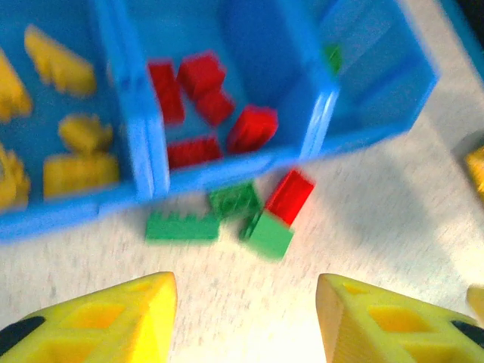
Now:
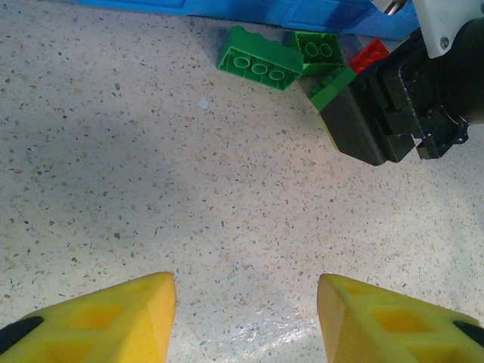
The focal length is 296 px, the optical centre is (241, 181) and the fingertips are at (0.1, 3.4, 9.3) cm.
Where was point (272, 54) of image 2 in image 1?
[189, 229]
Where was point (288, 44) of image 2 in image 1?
[204, 211]
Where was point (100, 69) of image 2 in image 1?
[35, 278]
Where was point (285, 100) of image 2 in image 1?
[214, 251]
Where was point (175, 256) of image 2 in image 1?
out of view
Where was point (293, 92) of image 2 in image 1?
[221, 243]
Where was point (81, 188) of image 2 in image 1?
out of view
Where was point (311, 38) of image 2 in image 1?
[228, 192]
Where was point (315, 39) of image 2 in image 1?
[232, 192]
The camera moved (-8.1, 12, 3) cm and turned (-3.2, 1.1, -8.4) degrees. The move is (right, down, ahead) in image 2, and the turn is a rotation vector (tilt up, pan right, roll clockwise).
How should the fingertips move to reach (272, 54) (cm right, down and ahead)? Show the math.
Match in image 1: (189, 229)
Lens distortion: small
Without the rotation = (189, 229) rotated by (3.2, -1.1, 8.4) degrees = (178, 204)
Disparity in y = 204 - 54 = 150 px
Pixels from centre = 204 - 181 = 23 px
Depth = (focal length × move down - pixels from centre × move ahead) / disparity = (296 × 12 - 23 × 3) / 150 = (3552 - 69) / 150 = 3483 / 150 = 23.2 cm
Right of the camera = (x - centre x) × depth / focal length = (272 - 241) × 23.2 / 296 = 2.4 cm
Down from the camera = (y - centre y) × depth / focal length = (54 - 181) × 23.2 / 296 = -10.0 cm
From the fingertips = (right, down, depth) - fingertips = (2.4, -10.0, 23.2) - (0.1, 3.4, 9.3) = (2.3, -13.4, 13.9) cm
Would the fingertips close on that exact spot? no
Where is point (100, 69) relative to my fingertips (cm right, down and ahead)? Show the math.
Match in image 1: (35, 278)
Lens distortion: small
Without the rotation = (35, 278) rotated by (3.2, -1.1, 8.4) degrees = (19, 230)
Disparity in y = 230 - 69 = 161 px
Pixels from centre = 230 - 181 = 49 px
Depth = (focal length × move down - pixels from centre × move ahead) / disparity = (296 × 12 - 49 × 3) / 161 = (3552 - 147) / 161 = 3405 / 161 = 21.1 cm
Right of the camera = (x - centre x) × depth / focal length = (100 - 241) × 21.1 / 296 = -10.1 cm
Down from the camera = (y - centre y) × depth / focal length = (69 - 181) × 21.1 / 296 = -8.0 cm
From the fingertips = (right, down, depth) - fingertips = (-10.1, -8.0, 21.1) - (0.1, 3.4, 9.3) = (-10.2, -11.4, 11.8) cm
Would the fingertips close on that exact spot? no
